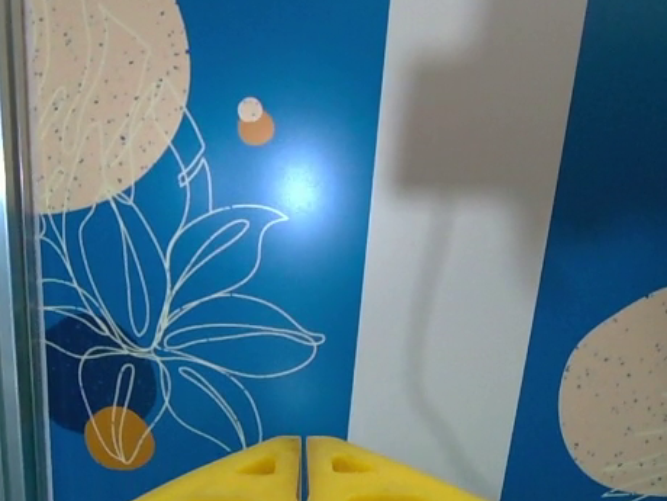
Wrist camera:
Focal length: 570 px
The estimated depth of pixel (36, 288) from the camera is 17.1 inches.
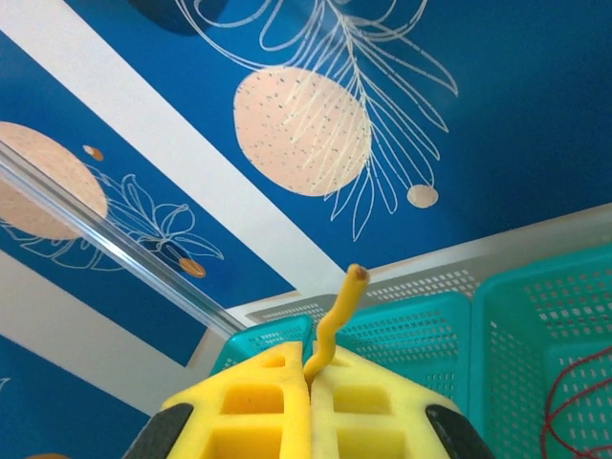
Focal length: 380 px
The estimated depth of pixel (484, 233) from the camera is 17.4 inches.
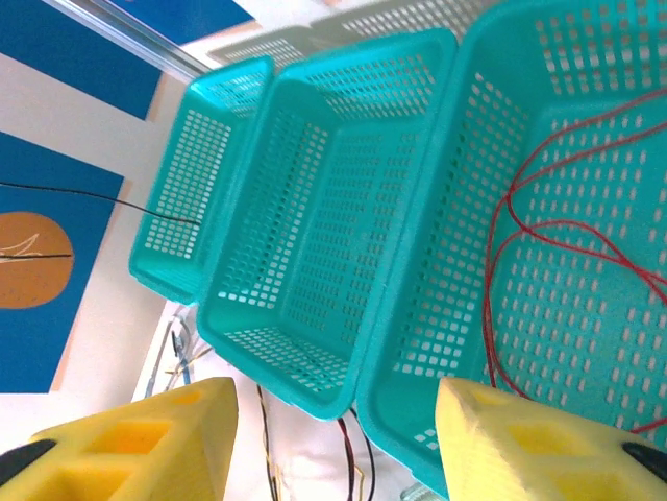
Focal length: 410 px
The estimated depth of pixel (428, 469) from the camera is 10.3 inches.
